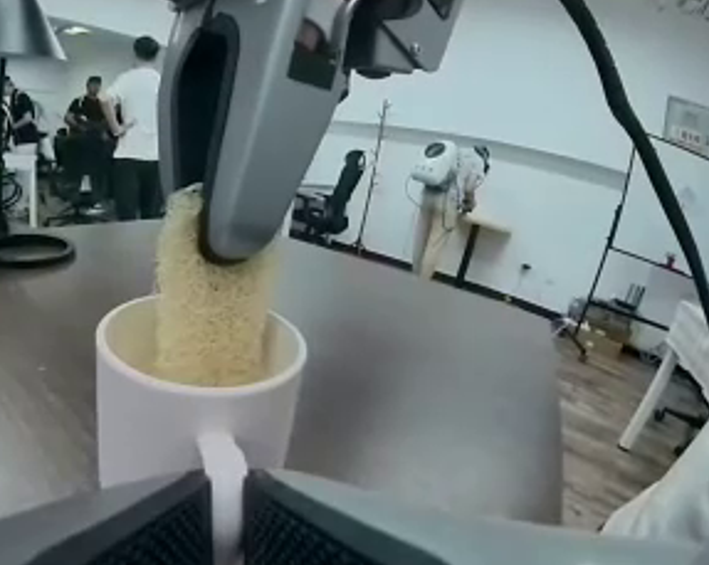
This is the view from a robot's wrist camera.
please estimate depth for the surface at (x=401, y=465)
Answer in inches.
9.0 in
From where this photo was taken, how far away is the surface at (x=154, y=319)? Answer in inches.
5.5 in
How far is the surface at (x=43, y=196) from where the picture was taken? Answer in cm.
281.6 cm
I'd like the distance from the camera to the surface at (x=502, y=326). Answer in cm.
55.7 cm
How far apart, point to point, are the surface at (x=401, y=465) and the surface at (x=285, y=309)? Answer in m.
0.236 m
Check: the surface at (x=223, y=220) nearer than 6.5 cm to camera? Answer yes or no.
No
